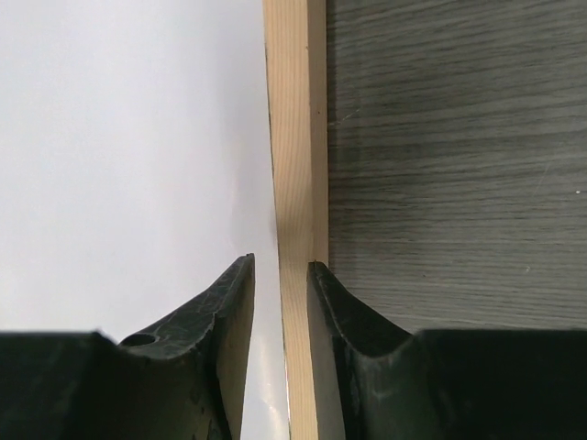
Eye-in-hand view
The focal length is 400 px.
what depth is the spot at [94, 84] at
Give it in centimetres. A rough figure will do. Leave out the unit. 18
Please report the distance between the lens and the spot at [286, 340]. Give it in centimetres. A rough figure will do. Leave out the unit. 18
Need the closer of the spot at [411, 57] and the spot at [30, 298] to the camera. spot at [411, 57]
